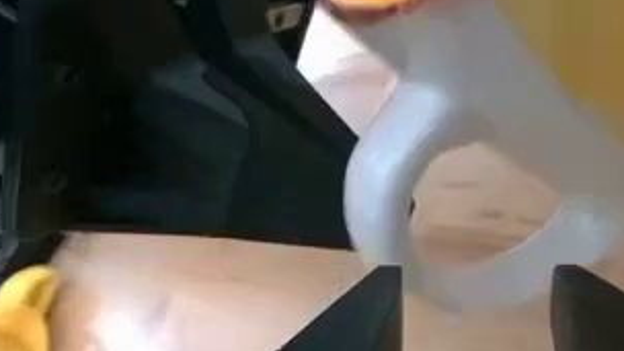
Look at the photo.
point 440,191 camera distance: 23.5 cm
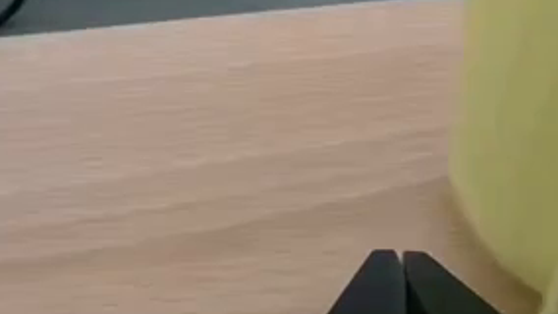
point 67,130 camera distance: 18.8 cm
